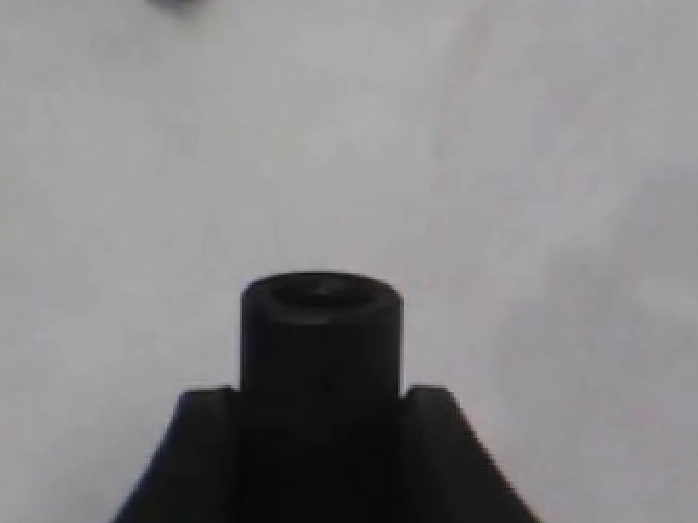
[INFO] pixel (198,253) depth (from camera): 25.5 centimetres
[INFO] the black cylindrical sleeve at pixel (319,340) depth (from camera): 10.6 centimetres
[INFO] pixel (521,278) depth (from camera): 26.2 centimetres
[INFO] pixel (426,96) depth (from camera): 26.0 centimetres
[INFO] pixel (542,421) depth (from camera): 26.3 centimetres
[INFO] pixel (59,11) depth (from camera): 25.2 centimetres
